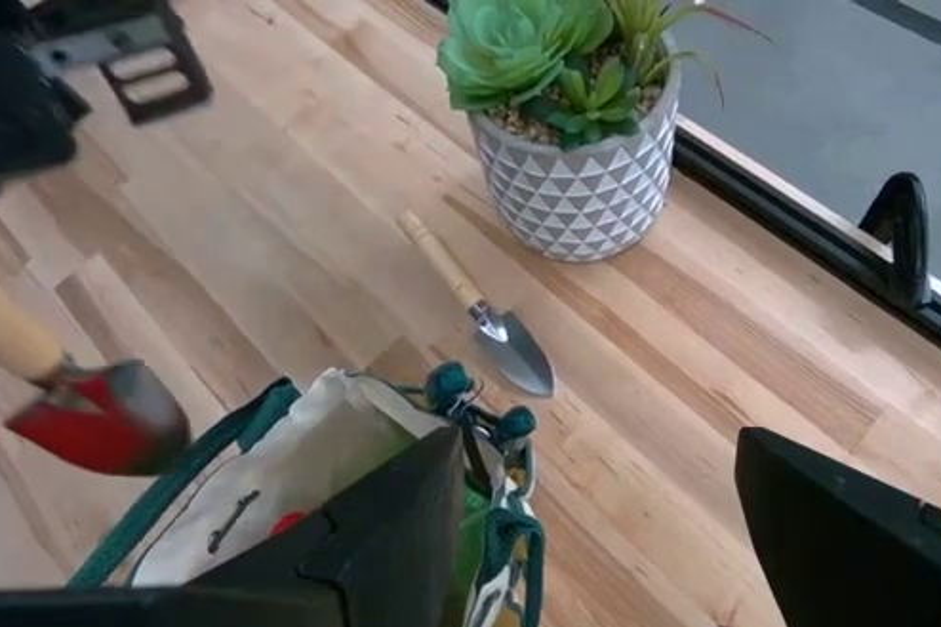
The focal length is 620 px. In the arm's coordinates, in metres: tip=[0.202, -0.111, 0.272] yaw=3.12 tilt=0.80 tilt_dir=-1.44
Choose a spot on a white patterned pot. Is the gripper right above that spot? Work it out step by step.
White patterned pot: pixel (570, 134)
Spot straight below the gripper: (641, 573)
Error right in the picture ≈ -0.025 m
Error up in the picture ≈ 0.217 m
Picture right, in the arm's axes = (cos(yaw), sin(yaw)) = (cos(3.12), sin(3.12)) = (-1.000, 0.022)
Picture up, in the arm's axes = (-sin(yaw), cos(yaw)) = (-0.022, -1.000)
Move = error right × picture right + error up × picture up = -0.025 × (-1.000, 0.022) + 0.217 × (-0.022, -1.000) = (0.020, -0.218) m
Goal = tip + move = (0.202, -0.111) + (0.020, -0.218) = (0.222, -0.329) m
Length of the move = √(0.020² + (-0.218)²) = 0.219 m
Lined up (within 0.02 m)? 0.219 ≥ 0.02, so no
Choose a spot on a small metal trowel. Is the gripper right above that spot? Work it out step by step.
Small metal trowel: pixel (488, 330)
Spot straight below the gripper: (641, 573)
Error right in the picture ≈ -0.097 m
Error up in the picture ≈ 0.160 m
Picture right, in the arm's axes = (cos(yaw), sin(yaw)) = (cos(3.12), sin(3.12)) = (-1.000, 0.022)
Picture up, in the arm's axes = (-sin(yaw), cos(yaw)) = (-0.022, -1.000)
Move = error right × picture right + error up × picture up = -0.097 × (-1.000, 0.022) + 0.160 × (-0.022, -1.000) = (0.093, -0.162) m
Goal = tip + move = (0.202, -0.111) + (0.093, -0.162) = (0.295, -0.273) m
Length of the move = √(0.093² + (-0.162)²) = 0.187 m
Lined up (within 0.02 m)? 0.187 ≥ 0.02, so no
